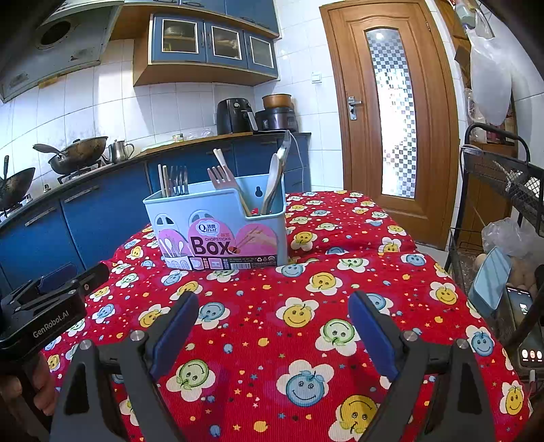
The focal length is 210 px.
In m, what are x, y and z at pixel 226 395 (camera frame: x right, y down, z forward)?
(-0.033, 0.113, 0.114)

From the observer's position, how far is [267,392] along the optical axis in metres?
0.12

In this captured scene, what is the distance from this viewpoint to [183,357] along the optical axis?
146mm

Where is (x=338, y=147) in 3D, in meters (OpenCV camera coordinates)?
(0.492, -0.668, 1.408)

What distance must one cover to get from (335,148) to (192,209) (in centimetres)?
146.5

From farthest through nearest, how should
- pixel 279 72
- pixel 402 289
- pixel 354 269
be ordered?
pixel 279 72
pixel 354 269
pixel 402 289

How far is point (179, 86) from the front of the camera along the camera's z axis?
107.8cm

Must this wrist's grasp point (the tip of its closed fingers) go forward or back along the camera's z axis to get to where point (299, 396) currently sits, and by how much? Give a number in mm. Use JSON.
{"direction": "back", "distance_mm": 21}

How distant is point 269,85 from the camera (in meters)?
1.48

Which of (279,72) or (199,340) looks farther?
(279,72)

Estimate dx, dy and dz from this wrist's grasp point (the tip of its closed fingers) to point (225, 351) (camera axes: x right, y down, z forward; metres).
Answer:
(-0.040, 0.059, 0.023)

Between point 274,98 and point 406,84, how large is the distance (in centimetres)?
96.9

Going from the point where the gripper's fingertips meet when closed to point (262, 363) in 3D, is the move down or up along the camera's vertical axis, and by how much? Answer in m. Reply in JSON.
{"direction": "down", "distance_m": 0.061}

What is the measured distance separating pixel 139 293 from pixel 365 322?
0.27 m

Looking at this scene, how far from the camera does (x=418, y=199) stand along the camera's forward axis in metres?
1.18

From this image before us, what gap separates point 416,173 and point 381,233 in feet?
4.00

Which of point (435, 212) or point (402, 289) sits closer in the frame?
point (402, 289)

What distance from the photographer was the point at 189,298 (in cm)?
9.6

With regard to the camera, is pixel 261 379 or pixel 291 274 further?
pixel 291 274

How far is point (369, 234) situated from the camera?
0.31m

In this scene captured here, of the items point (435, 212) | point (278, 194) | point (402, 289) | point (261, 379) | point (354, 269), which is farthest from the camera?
point (435, 212)

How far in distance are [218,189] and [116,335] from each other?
20.6 cm

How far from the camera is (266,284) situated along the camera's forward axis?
0.759ft

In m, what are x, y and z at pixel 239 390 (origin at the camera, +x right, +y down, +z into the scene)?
(-0.024, 0.110, 0.118)

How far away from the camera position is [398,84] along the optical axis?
0.92 meters

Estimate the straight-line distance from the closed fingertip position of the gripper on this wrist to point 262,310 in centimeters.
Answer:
7.4

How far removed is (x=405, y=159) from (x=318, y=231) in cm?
127.4
